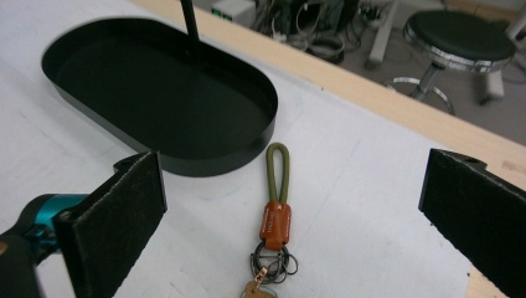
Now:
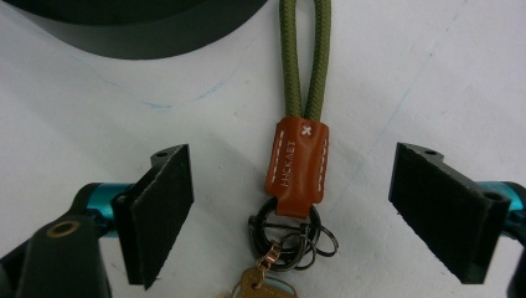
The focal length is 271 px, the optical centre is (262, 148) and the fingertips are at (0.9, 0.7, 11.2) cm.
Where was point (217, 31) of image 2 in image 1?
[235, 166]
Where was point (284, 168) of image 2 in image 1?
[269, 223]
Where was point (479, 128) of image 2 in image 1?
[367, 209]
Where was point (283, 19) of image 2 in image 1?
[267, 160]
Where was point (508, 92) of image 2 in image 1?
[377, 193]
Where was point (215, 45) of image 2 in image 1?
[235, 172]
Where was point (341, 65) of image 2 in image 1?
[296, 180]
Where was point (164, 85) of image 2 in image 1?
[209, 189]
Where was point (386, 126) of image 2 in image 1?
[320, 208]
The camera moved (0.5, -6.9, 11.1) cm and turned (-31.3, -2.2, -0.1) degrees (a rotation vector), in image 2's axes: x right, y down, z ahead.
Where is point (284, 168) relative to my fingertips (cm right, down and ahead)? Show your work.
Match in image 1: (269, 223)
Lens distortion: small
With the camera's turn undone = (269, 223) rotated by (31.3, 2.2, 0.1) degrees = (280, 71)
Parallax in y = 71 - 168 = -97 px
Pixels from centre = 71 - 148 = -77 px
Depth = (focal length * move down - pixels from centre * move ahead) / parallax = (271 * (-6.9) - (-77) * 11.1) / (-97) = (-1869.9 - (-854.7)) / (-97) = -1015.2 / (-97) = 10.5 cm
Right of the camera = (x - centre x) * depth / focal length = (284 - 262) * 10.5 / 271 = 0.9 cm
Down from the camera = (y - centre y) * depth / focal length = (168 - 148) * 10.5 / 271 = 0.8 cm
From the fingertips = (right, down, depth) - fingertips = (0.9, 0.8, 10.5) - (0.9, 0.7, 11.2) = (0.0, 0.1, -0.7) cm
Between the fingers? yes
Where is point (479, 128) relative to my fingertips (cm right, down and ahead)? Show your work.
Match in image 1: (367, 209)
Lens distortion: small
With the camera's turn undone = (367, 209) rotated by (31.3, 2.2, 0.1) degrees = (383, 57)
Parallax in x = 383 - 479 = -96 px
Pixels from centre = 383 - 262 = 121 px
Depth = (focal length * move right - pixels from centre * move ahead) / parallax = (271 * 0.5 - 121 * 11.1) / (-96) = (135.5 - 1343.1) / (-96) = -1207.6 / (-96) = 12.6 cm
Right of the camera = (x - centre x) * depth / focal length = (479 - 262) * 12.6 / 271 = 10.1 cm
Down from the camera = (y - centre y) * depth / focal length = (128 - 148) * 12.6 / 271 = -0.9 cm
From the fingertips = (right, down, depth) - fingertips = (10.1, -0.9, 12.6) - (0.9, 0.7, 11.2) = (9.2, -1.6, 1.4) cm
Between the fingers? no
